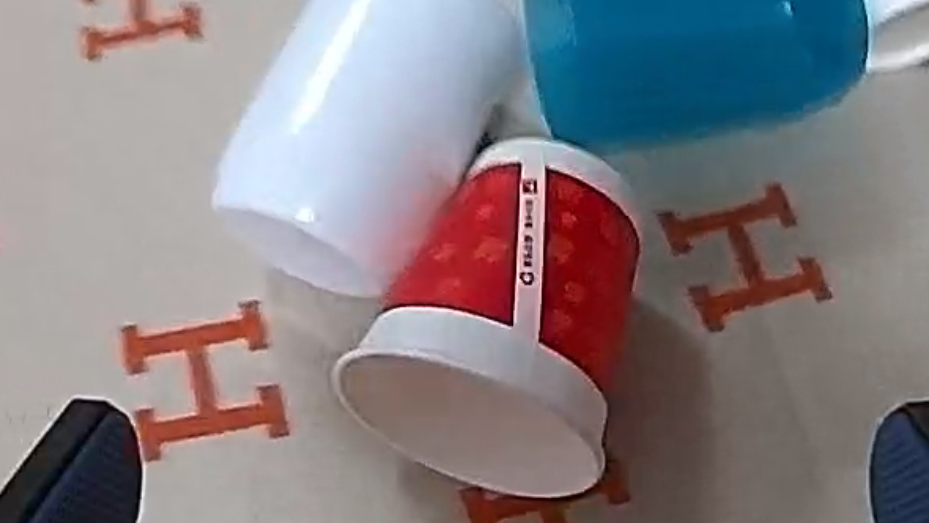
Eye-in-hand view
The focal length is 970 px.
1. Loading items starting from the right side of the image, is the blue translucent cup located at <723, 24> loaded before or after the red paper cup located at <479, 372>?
before
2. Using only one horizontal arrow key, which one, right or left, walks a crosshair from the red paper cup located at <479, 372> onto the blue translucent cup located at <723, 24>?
right
